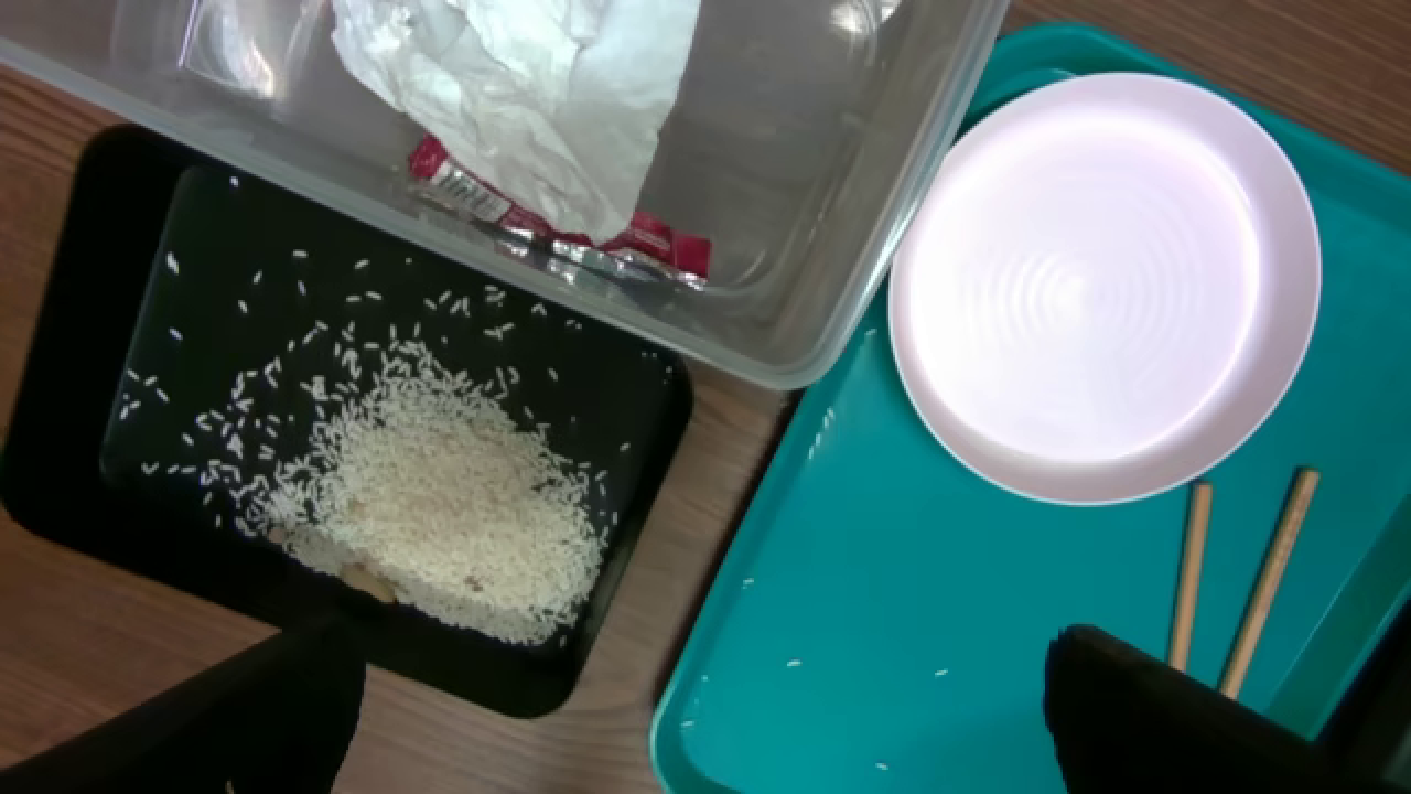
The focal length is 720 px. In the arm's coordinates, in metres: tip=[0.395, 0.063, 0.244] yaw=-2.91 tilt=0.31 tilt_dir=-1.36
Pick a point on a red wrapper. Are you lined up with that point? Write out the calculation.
Red wrapper: at (649, 245)
Going straight down, the gripper lands at: (701, 395)
Gap right in the picture ≈ -0.021 m
Gap up in the picture ≈ 0.067 m
Picture right, in the arm's axes = (cos(yaw), sin(yaw)) = (cos(-2.91), sin(-2.91)) = (-0.973, -0.230)
Picture up, in the arm's axes = (-sin(yaw), cos(yaw)) = (0.230, -0.973)
Move = gap right × picture right + gap up × picture up = -0.021 × (-0.973, -0.230) + 0.067 × (0.230, -0.973) = (0.036, -0.060) m
Goal = tip + move = (0.395, 0.063) + (0.036, -0.060) = (0.431, 0.003) m
Length of the move = √(0.036² + (-0.060)²) = 0.070 m
Lined up (within 0.02 m)? 0.070 ≥ 0.02, so no
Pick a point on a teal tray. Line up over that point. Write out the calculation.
Teal tray: at (905, 583)
Going straight down, the gripper lands at: (701, 395)
Gap right in the picture ≈ 0.101 m
Gap up in the picture ≈ -0.093 m
Picture right, in the arm's axes = (cos(yaw), sin(yaw)) = (cos(-2.91), sin(-2.91)) = (-0.973, -0.230)
Picture up, in the arm's axes = (-sin(yaw), cos(yaw)) = (0.230, -0.973)
Move = gap right × picture right + gap up × picture up = 0.101 × (-0.973, -0.230) + (-0.093) × (0.230, -0.973) = (-0.120, 0.067) m
Goal = tip + move = (0.395, 0.063) + (-0.120, 0.067) = (0.275, 0.130) m
Length of the move = √((-0.120)² + 0.067²) = 0.137 m
Already lined up (within 0.02 m)? 0.137 ≥ 0.02, so no
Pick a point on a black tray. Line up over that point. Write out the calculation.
Black tray: at (135, 521)
Going straight down, the gripper lands at: (701, 395)
Gap right in the picture ≈ -0.276 m
Gap up in the picture ≈ -0.064 m
Picture right, in the arm's axes = (cos(yaw), sin(yaw)) = (cos(-2.91), sin(-2.91)) = (-0.973, -0.230)
Picture up, in the arm's axes = (-sin(yaw), cos(yaw)) = (0.230, -0.973)
Move = gap right × picture right + gap up × picture up = -0.276 × (-0.973, -0.230) + (-0.064) × (0.230, -0.973) = (0.254, 0.126) m
Goal = tip + move = (0.395, 0.063) + (0.254, 0.126) = (0.649, 0.189) m
Length of the move = √(0.254² + 0.126²) = 0.284 m
Already lined up (within 0.02 m)? 0.284 ≥ 0.02, so no
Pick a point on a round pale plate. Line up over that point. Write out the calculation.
Round pale plate: at (1110, 274)
Going straight down, the gripper lands at: (701, 395)
Gap right in the picture ≈ 0.186 m
Gap up in the picture ≈ 0.059 m
Picture right, in the arm's axes = (cos(yaw), sin(yaw)) = (cos(-2.91), sin(-2.91)) = (-0.973, -0.230)
Picture up, in the arm's axes = (-sin(yaw), cos(yaw)) = (0.230, -0.973)
Move = gap right × picture right + gap up × picture up = 0.186 × (-0.973, -0.230) + 0.059 × (0.230, -0.973) = (-0.167, -0.100) m
Goal = tip + move = (0.395, 0.063) + (-0.167, -0.100) = (0.228, -0.037) m
Length of the move = √((-0.167)² + (-0.100)²) = 0.195 m
Already lined up (within 0.02 m)? 0.195 ≥ 0.02, so no
